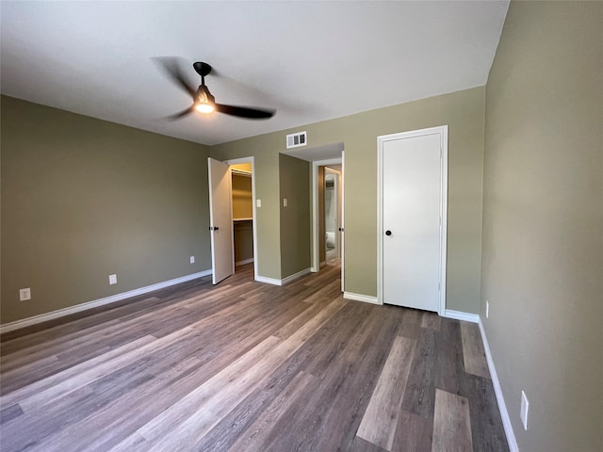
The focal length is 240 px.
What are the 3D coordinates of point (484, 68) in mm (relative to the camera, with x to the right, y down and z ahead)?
(1571, -1353, 2078)

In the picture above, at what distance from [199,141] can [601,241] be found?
4680 mm

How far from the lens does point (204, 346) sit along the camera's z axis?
220 cm

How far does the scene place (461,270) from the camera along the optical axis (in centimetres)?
257

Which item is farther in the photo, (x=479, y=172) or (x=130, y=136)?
(x=130, y=136)

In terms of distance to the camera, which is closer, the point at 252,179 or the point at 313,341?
the point at 313,341

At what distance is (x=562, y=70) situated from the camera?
79cm

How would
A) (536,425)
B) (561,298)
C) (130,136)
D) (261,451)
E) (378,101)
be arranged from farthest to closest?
(130,136), (378,101), (261,451), (536,425), (561,298)

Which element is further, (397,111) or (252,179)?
(252,179)

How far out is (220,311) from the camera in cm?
292

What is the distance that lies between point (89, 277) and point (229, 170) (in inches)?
97.9

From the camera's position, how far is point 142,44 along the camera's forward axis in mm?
1743

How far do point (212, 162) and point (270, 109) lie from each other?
1494mm

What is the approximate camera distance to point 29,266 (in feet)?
8.70

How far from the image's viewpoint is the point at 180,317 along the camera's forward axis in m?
2.76

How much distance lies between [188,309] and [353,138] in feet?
9.71

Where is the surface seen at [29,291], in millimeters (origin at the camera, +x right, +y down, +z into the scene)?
(-2979, 718, 2656)

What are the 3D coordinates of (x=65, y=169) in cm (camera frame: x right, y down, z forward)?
(-280, -66, 287)

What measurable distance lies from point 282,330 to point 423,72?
275cm

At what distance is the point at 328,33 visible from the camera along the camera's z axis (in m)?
1.66

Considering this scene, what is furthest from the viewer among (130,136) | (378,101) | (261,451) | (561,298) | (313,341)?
(130,136)

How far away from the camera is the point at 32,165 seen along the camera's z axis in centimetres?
263

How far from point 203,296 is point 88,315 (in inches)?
49.9
